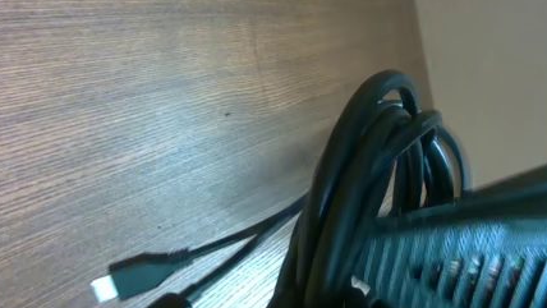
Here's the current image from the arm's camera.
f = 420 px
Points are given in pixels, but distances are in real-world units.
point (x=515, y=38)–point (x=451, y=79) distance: 13 cm
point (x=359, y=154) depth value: 10 cm
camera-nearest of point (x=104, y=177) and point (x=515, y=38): point (x=104, y=177)
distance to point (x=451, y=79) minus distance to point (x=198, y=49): 39 cm
